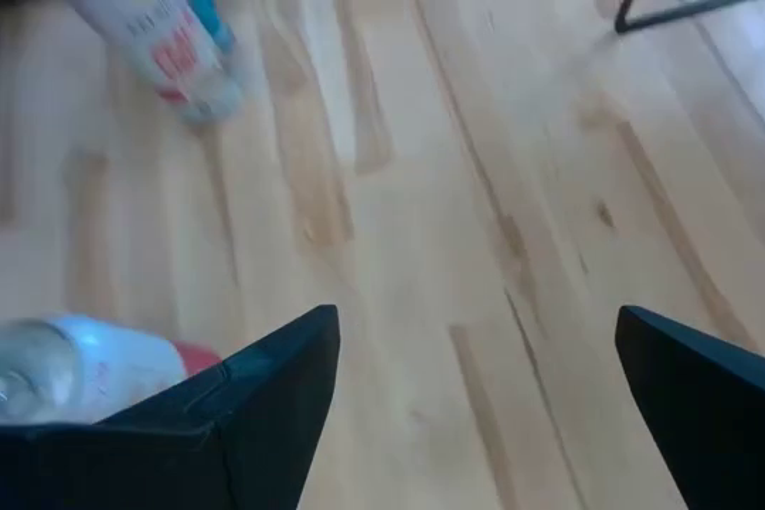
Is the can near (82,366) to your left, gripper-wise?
yes
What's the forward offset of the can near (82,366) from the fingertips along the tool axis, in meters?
About 0.065 meters along the axis.
